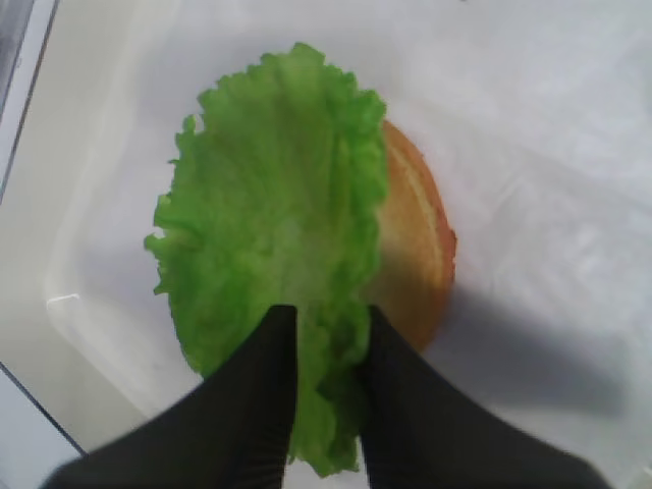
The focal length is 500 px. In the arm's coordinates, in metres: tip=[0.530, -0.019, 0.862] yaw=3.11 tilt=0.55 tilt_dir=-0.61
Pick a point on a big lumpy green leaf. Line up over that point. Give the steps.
Big lumpy green leaf: at (266, 216)
Going straight down, the gripper lands at: (327, 331)
Gap right in the image ≈ -0.026 m
Gap up in the image ≈ 0.026 m
Image right, in the arm's axes = (cos(yaw), sin(yaw)) = (cos(3.11), sin(3.11)) = (-1.000, 0.032)
Image up, in the arm's axes = (-sin(yaw), cos(yaw)) = (-0.032, -1.000)
Move = gap right × image right + gap up × image up = -0.026 × (-1.000, 0.032) + 0.026 × (-0.032, -1.000) = (0.025, -0.027) m
Target = tip + move = (0.530, -0.019) + (0.025, -0.027) = (0.555, -0.046) m
Length of the move = √(0.025² + (-0.027)²) = 0.037 m
Lined up to begin with (within 0.02 m)? 0.037 ≥ 0.02, so no
